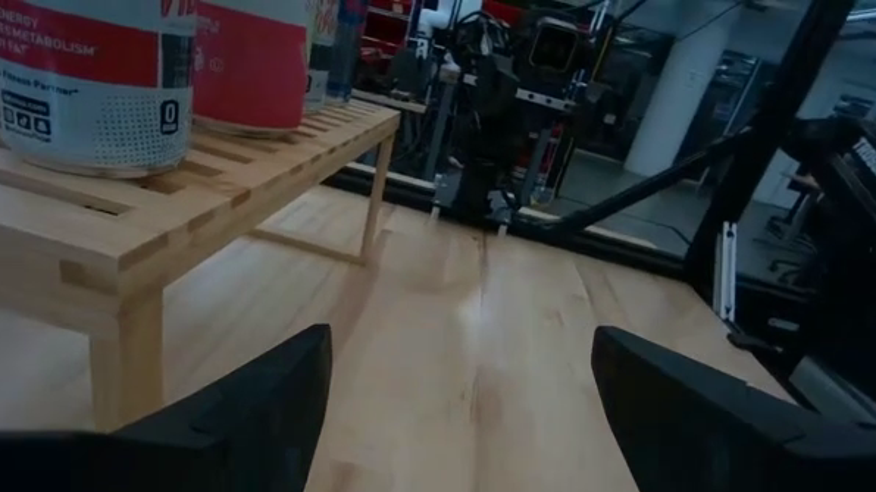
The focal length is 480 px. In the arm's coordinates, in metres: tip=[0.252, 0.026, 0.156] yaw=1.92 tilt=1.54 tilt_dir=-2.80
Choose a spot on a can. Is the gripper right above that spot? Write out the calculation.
Can: pixel (93, 74)
Going straight down, the gripper lands: below the picture
Offset right in the picture ≈ -0.121 m
Offset up in the picture ≈ 0.056 m
Picture right, in the arm's axes = (cos(yaw), sin(yaw)) = (cos(1.92), sin(1.92)) = (-0.342, 0.940)
Picture up, in the arm's axes = (-sin(yaw), cos(yaw)) = (-0.940, -0.342)
Move = offset right × picture right + offset up × picture up = -0.121 × (-0.342, 0.940) + 0.056 × (-0.940, -0.342) = (-0.011, -0.133) m
New position = tip + move = (0.252, 0.026) + (-0.011, -0.133) = (0.241, -0.107) m
Distance to move = √((-0.011)² + (-0.133)²) = 0.133 m
Lined up (within 0.02 m)? 0.133 ≥ 0.02, so no
